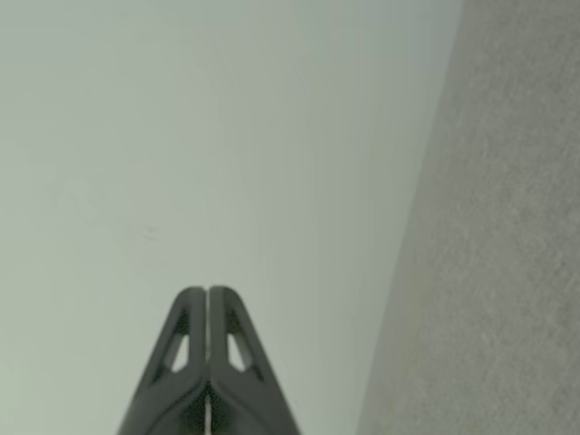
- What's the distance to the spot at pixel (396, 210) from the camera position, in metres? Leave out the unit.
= 0.648
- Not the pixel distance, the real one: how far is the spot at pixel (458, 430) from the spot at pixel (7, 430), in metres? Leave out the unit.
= 0.769
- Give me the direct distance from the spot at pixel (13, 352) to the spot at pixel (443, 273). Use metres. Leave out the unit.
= 0.634
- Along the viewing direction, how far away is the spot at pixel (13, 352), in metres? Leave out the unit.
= 0.701
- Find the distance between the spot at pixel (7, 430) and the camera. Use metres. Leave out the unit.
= 0.776
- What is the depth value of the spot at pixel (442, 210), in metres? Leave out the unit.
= 0.340
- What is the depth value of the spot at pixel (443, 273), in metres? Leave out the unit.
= 0.333
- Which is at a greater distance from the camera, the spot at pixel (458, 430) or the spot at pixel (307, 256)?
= spot at pixel (307, 256)
